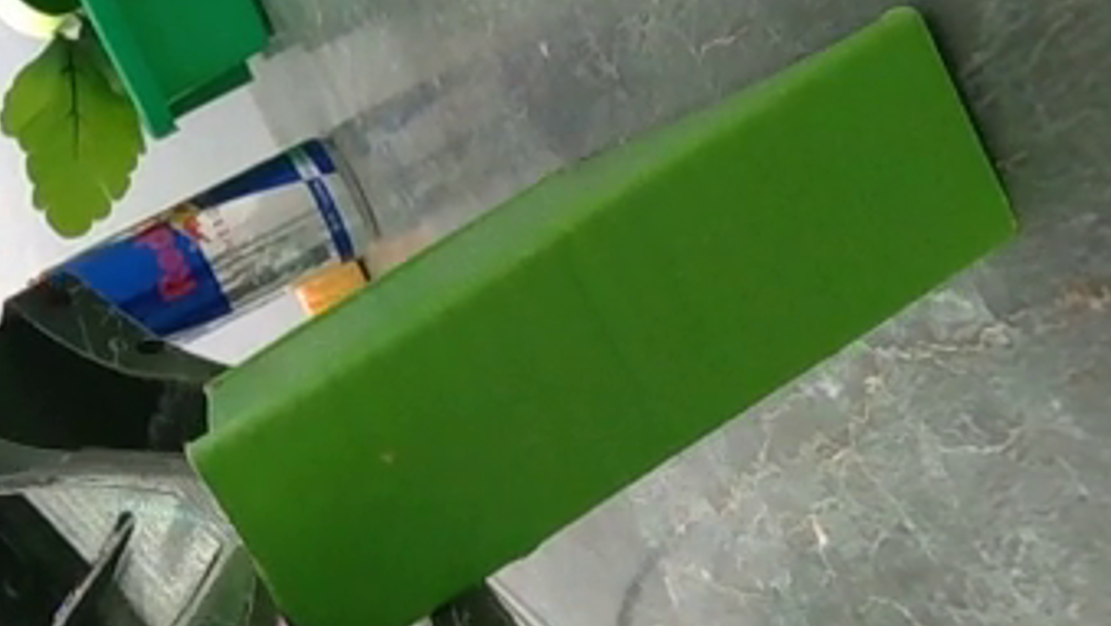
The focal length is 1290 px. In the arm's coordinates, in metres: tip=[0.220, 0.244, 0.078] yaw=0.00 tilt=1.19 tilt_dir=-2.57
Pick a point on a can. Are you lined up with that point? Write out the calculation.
Can: pixel (283, 221)
Spot straight below the gripper: (892, 311)
Offset right in the picture ≈ -0.151 m
Offset up in the picture ≈ -0.336 m (measured in the arm's xy plane; from this camera angle, the point appears above the landing spot)
Picture right, in the arm's axes = (cos(yaw), sin(yaw)) = (cos(0.00), sin(0.00)) = (1.000, 0.000)
Picture up, in the arm's axes = (-sin(yaw), cos(yaw)) = (0.000, 1.000)
Move = offset right × picture right + offset up × picture up = -0.151 × (1.000, 0.000) + (-0.336) × (0.000, 1.000) = (-0.151, -0.336) m
Goal = tip + move = (0.220, 0.244) + (-0.151, -0.336) = (0.069, -0.092) m
Length of the move = √((-0.151)² + (-0.336)²) = 0.368 m
Lined up (within 0.02 m)? 0.368 ≥ 0.02, so no
